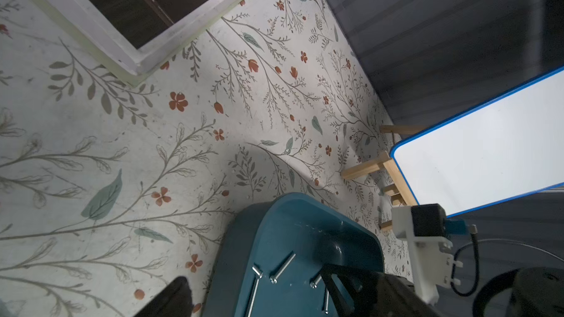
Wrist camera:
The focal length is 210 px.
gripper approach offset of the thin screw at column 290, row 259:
12 cm
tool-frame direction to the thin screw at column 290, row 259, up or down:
down
